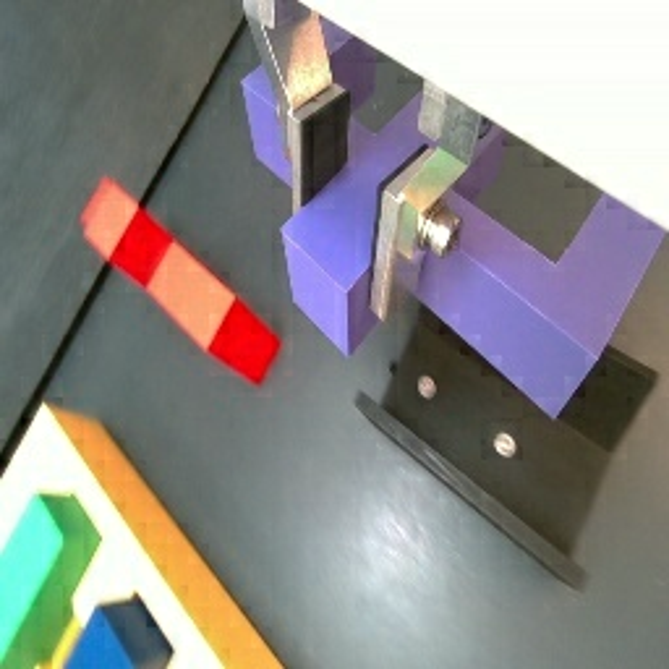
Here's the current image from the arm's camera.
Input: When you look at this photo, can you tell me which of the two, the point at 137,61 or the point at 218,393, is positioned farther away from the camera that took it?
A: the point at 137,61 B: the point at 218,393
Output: A: the point at 137,61
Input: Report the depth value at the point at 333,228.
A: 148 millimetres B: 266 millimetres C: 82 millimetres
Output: A: 148 millimetres
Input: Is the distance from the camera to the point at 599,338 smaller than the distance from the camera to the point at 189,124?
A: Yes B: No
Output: A: Yes
